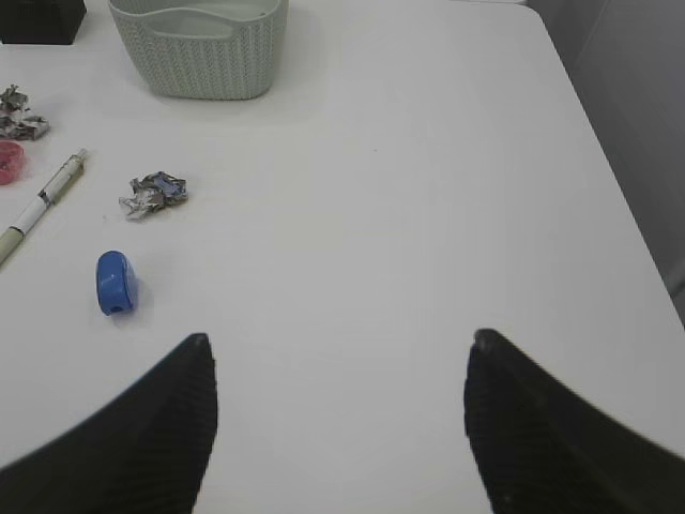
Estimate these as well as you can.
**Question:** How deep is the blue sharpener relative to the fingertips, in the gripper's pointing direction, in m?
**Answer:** It's 0.209 m.

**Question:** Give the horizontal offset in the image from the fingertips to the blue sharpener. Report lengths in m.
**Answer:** Roughly 0.145 m left for the blue sharpener.

